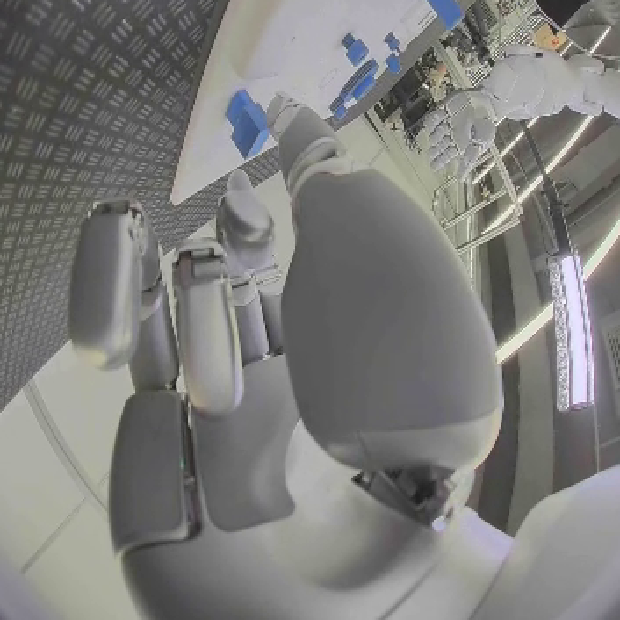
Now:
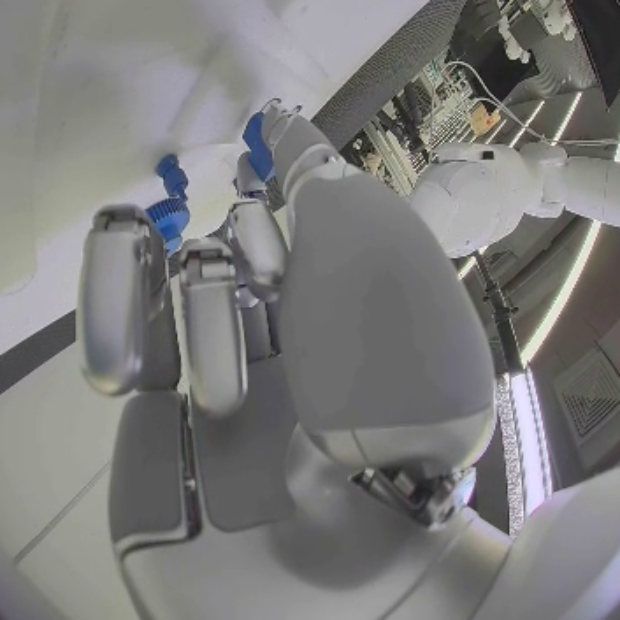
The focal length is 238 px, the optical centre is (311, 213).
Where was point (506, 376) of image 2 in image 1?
[559, 258]
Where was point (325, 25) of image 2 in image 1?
out of view
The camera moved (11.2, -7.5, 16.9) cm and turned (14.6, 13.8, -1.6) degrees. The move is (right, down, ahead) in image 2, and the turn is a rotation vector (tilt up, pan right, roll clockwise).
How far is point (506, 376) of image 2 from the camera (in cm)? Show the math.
Same point in image 1: (559, 258)
Lens distortion: too large to triangulate
Depth by eye: about 45.7 cm
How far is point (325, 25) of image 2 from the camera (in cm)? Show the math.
Same point in image 1: out of view, so can't triangulate
Depth by eye: about 12.0 cm
